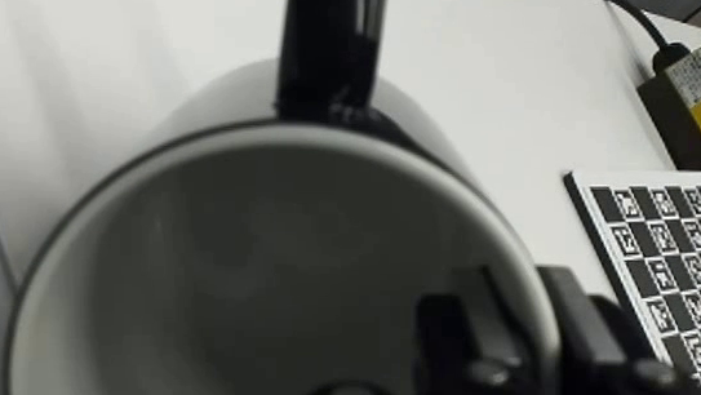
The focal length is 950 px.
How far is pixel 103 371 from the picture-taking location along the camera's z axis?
17.6 cm

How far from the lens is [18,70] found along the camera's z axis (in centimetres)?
24.1

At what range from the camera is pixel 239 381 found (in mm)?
207

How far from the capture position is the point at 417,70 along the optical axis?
40.0 cm

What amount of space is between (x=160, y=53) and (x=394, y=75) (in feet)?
0.407

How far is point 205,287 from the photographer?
0.668ft

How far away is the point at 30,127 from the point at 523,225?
0.234m

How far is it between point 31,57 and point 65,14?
0.071ft

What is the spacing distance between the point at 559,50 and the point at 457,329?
41.6 cm

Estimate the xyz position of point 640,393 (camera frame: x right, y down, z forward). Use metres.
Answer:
(0.039, 0.026, 0.126)

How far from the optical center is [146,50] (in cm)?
28.0

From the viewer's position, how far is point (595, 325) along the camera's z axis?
14.5 centimetres

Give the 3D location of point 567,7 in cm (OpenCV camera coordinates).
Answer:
(13.4, -11.7, 59.0)

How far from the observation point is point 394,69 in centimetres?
38.5

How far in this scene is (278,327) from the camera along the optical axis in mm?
210

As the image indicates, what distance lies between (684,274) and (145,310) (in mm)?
378

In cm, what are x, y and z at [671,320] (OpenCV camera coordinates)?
(15.9, 6.1, 46.8)

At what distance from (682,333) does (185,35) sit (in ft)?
0.987
